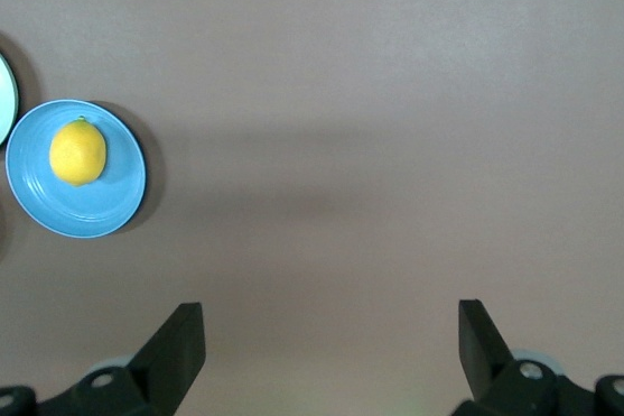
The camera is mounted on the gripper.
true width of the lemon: 75 mm.
